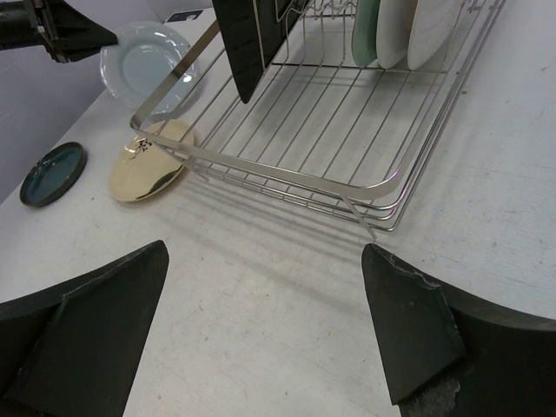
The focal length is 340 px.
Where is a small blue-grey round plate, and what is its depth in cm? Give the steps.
Position in the image: (58, 169)
Opposite edges: (25, 203), (82, 146)
Size in pixels = √((82 - 25)² + (203 - 146)²) = 81 px
Actual size ≈ 13.7 cm
Depth = focal length × actual size / size in pixels = 340 × 13.7 / 81 = 57.5 cm
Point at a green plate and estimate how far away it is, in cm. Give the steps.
Position in the image: (363, 38)
Opposite edges: (353, 33), (375, 34)
Size in pixels = √((375 - 353)² + (34 - 33)²) = 22 px
Actual size ≈ 2.2 cm
Depth = focal length × actual size / size in pixels = 340 × 2.2 / 22 = 34.0 cm
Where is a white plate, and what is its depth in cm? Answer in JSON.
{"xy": [149, 48], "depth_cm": 52.6}
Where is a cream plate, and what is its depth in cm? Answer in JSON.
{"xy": [143, 169], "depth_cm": 51.4}
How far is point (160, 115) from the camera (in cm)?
56.7
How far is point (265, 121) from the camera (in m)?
0.466
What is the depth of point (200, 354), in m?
0.320
